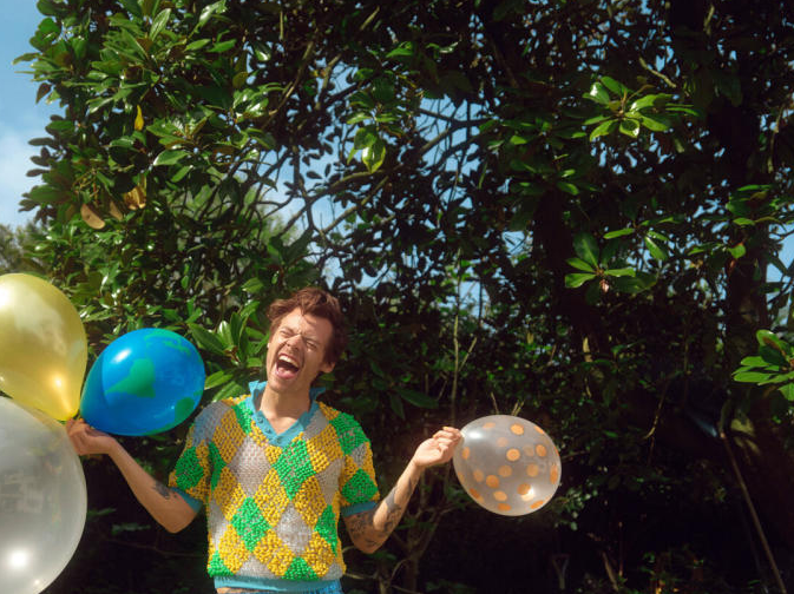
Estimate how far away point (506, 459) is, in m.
3.17
